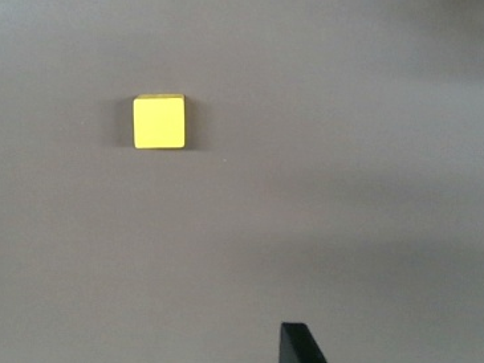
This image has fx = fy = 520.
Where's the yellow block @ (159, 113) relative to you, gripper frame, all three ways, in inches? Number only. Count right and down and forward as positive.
+0.2, -2.2, +13.8
